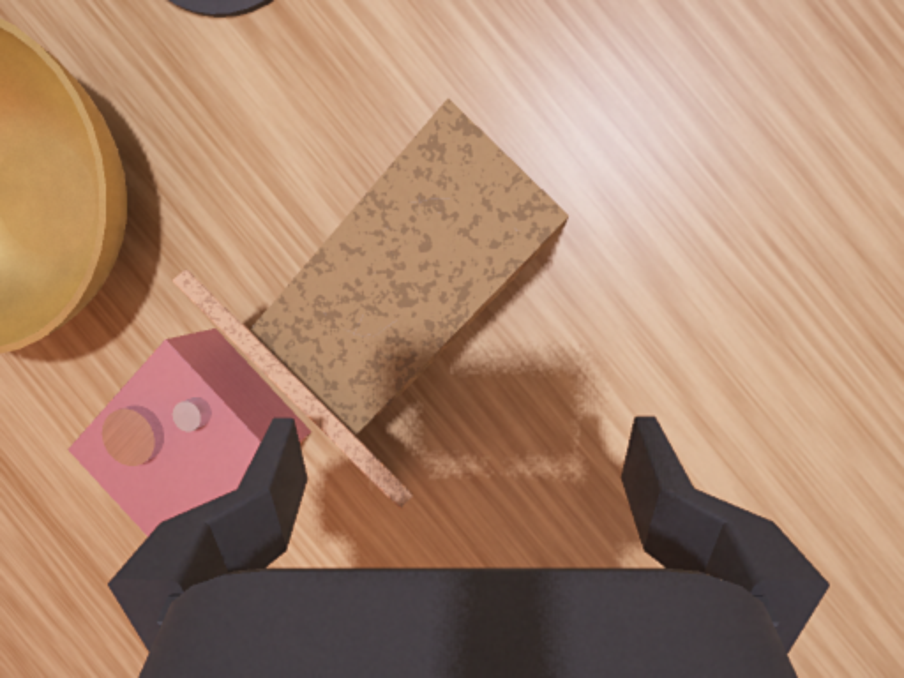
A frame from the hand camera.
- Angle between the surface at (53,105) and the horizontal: 37°
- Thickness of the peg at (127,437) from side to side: 2.4 centimeters
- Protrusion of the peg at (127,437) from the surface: 0.6 centimeters
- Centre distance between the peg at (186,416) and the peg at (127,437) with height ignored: 3.0 centimeters
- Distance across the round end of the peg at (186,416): 1.2 centimeters
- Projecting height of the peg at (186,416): 0.7 centimeters
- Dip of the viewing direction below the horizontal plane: 77°
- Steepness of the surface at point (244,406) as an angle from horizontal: 90°
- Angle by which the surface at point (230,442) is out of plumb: 90°
